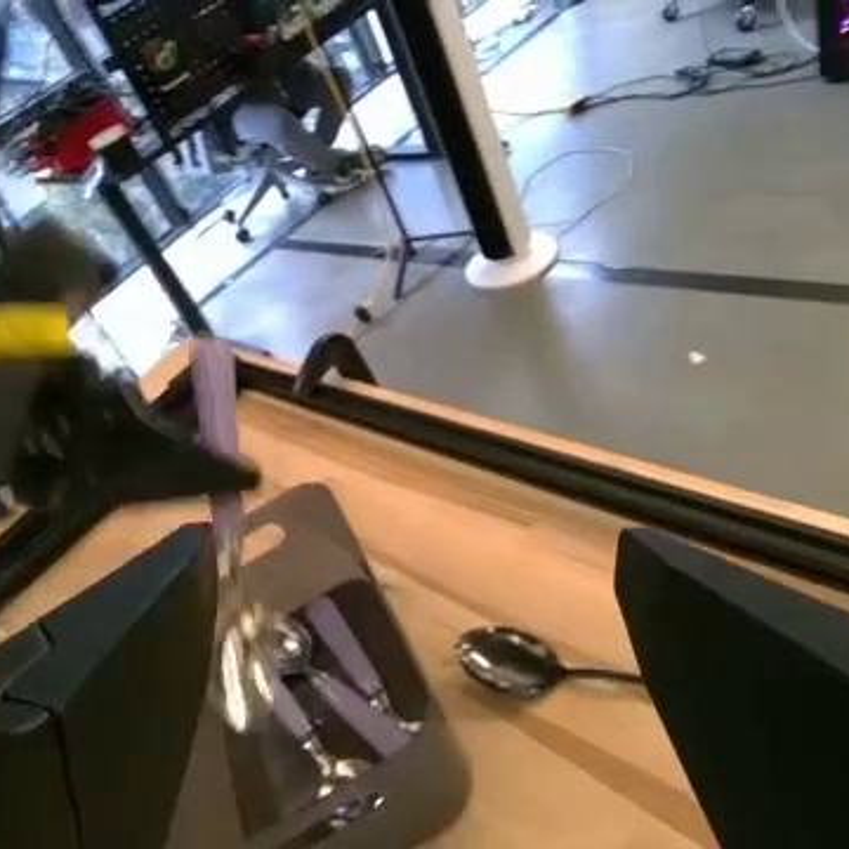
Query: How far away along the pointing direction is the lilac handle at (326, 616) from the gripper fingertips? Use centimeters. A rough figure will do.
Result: 29 centimeters.
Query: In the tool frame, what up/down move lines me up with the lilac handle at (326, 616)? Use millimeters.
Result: Down: 215 millimeters.
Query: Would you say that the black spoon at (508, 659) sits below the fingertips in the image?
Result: Yes.
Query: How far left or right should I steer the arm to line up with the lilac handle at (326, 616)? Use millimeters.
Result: Left: 33 millimeters.
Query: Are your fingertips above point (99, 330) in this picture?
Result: No.
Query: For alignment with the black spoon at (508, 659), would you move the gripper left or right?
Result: Right.
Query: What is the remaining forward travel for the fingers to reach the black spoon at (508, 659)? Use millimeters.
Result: 235 millimeters.
